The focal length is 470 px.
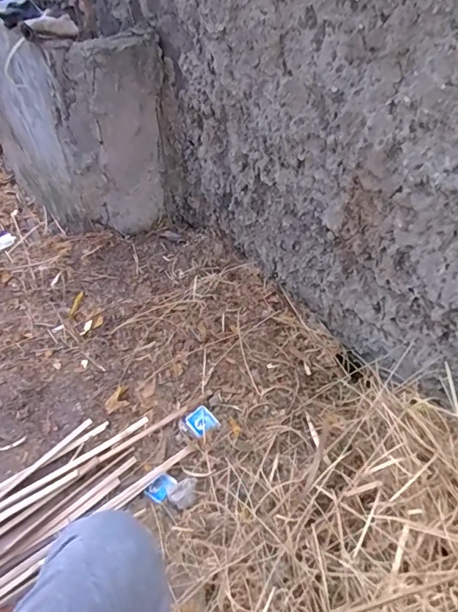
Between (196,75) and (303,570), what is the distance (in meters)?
1.102

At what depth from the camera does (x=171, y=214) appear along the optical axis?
58.91 inches

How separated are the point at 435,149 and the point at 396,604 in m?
0.748

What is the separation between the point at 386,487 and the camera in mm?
903

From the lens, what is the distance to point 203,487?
0.996 meters

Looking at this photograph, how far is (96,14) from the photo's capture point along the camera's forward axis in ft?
4.239

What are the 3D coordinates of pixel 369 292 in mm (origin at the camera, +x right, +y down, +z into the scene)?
(322, -33, 1093)

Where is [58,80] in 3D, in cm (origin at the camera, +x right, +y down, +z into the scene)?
(-43.4, -57.4, 114.8)

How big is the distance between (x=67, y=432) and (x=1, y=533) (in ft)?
0.781

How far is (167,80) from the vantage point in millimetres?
1225

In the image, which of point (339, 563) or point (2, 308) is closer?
point (339, 563)

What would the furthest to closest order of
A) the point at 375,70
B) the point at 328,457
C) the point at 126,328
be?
the point at 126,328
the point at 328,457
the point at 375,70

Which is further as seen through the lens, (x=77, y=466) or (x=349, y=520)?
(x=77, y=466)

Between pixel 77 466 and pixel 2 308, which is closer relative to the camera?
pixel 77 466

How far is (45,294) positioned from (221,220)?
0.552 meters

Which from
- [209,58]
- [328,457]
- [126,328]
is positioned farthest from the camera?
[126,328]

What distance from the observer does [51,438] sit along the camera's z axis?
42.18 inches

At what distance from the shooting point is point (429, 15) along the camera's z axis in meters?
0.734

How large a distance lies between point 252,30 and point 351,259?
1.763ft

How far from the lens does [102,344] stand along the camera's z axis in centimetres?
123.5

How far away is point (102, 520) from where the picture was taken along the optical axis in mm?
493

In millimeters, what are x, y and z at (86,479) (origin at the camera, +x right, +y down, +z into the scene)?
(-307, 372, 1002)

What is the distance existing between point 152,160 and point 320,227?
0.577 m
